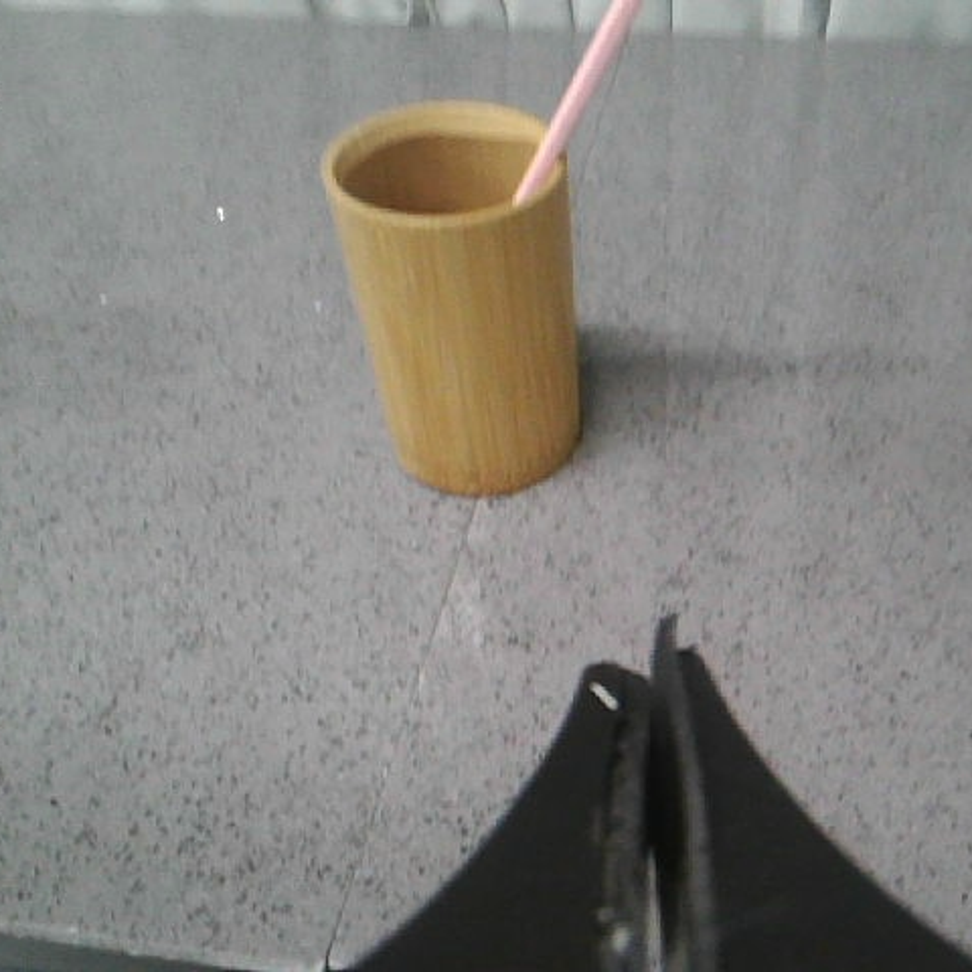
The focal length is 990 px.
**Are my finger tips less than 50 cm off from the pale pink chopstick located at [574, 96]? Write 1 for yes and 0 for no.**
1

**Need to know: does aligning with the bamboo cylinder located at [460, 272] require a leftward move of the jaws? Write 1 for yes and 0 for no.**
1

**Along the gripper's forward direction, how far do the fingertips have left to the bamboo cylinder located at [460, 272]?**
22.4 cm

